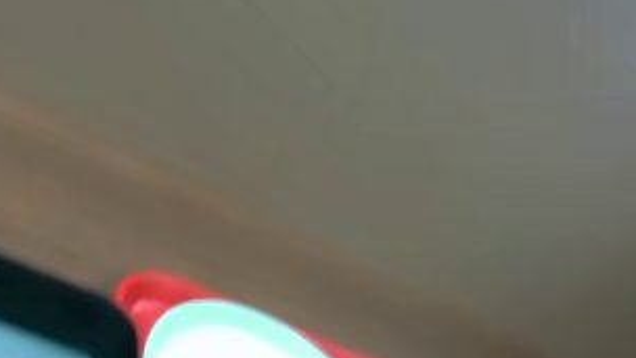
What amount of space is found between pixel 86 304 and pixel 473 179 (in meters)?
0.470

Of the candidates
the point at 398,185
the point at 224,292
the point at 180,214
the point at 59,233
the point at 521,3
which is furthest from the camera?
the point at 398,185

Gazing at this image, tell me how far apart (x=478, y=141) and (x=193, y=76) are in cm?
29.2

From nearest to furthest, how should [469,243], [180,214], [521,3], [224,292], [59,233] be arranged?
[59,233] → [224,292] → [180,214] → [521,3] → [469,243]

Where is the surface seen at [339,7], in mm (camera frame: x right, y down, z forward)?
(17, -149, 606)

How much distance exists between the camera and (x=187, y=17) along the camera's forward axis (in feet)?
1.904

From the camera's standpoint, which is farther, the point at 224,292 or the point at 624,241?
the point at 624,241

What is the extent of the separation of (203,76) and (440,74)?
0.221m

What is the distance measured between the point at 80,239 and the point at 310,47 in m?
0.274

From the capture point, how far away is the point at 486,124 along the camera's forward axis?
69.7cm

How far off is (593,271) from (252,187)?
42.2 cm

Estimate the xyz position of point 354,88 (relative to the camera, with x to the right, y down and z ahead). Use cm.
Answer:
(3.2, -8.3, 64.7)

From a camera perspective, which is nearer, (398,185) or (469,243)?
(398,185)

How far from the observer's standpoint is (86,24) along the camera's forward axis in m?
0.563

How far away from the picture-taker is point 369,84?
2.130 ft

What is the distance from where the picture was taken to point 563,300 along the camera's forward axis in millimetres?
843

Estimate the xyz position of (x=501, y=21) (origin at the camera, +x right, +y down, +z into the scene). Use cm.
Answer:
(16.2, -14.1, 64.5)

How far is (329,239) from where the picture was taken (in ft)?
2.380

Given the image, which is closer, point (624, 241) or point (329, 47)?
point (329, 47)

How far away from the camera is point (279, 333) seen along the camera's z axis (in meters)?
0.484

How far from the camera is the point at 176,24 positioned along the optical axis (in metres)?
0.581

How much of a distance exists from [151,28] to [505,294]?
1.657 feet

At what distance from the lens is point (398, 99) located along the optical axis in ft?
2.176
